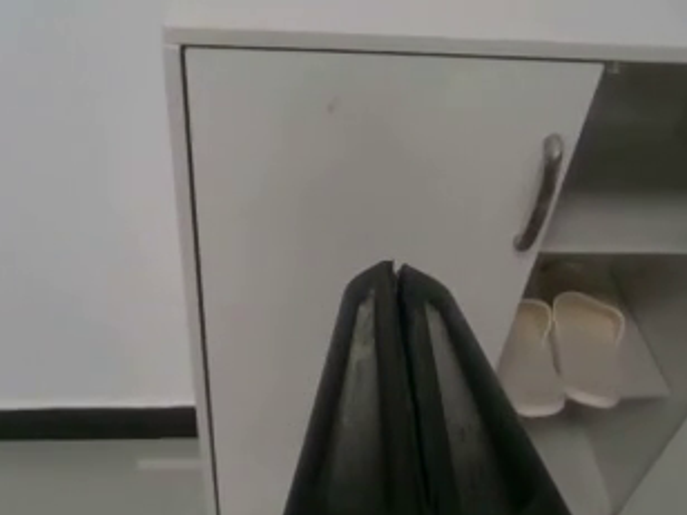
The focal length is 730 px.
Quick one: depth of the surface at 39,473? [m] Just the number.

1.116

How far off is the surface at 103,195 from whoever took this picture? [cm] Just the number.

87.1

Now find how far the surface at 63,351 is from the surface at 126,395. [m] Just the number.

0.131

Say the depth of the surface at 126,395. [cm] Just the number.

111.9

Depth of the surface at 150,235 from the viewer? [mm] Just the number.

915

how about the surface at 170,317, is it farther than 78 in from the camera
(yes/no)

No

